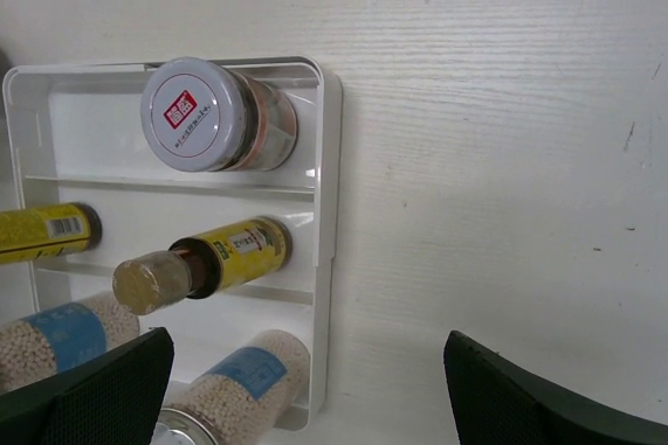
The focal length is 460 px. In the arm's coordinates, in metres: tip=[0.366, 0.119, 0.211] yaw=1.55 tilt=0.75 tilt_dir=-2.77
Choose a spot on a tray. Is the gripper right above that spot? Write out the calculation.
Tray: at (81, 148)
Spot straight below the gripper: (409, 257)
Offset right in the image ~ -0.286 m
Offset up in the image ~ 0.081 m
Image right, in the arm's axes = (cos(yaw), sin(yaw)) = (cos(1.55), sin(1.55)) = (0.021, 1.000)
Image up, in the arm's axes = (-sin(yaw), cos(yaw)) = (-1.000, 0.021)
Move = offset right * image right + offset up * image up = -0.286 * (0.021, 1.000) + 0.081 * (-1.000, 0.021) = (-0.087, -0.284) m
Target = tip + move = (0.366, 0.119) + (-0.087, -0.284) = (0.279, -0.165) m
Length of the move = sqrt((-0.087)**2 + (-0.284)**2) = 0.297 m
Lined up (within 0.02 m)? 0.297 >= 0.02, so no
